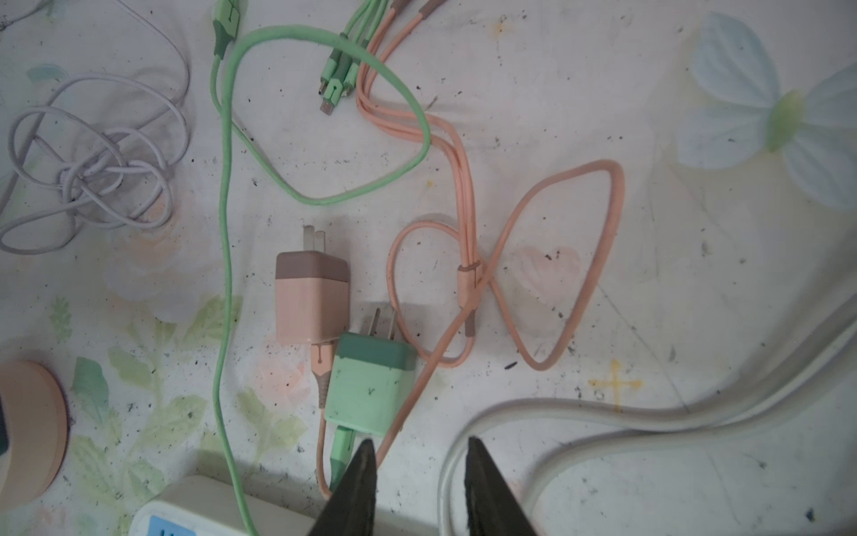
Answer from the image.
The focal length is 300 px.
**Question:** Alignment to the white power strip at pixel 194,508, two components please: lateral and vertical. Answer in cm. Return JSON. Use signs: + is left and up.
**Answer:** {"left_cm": 13.5, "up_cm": -10.4}

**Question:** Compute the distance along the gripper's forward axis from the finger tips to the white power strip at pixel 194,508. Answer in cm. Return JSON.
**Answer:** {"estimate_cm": 3.8}

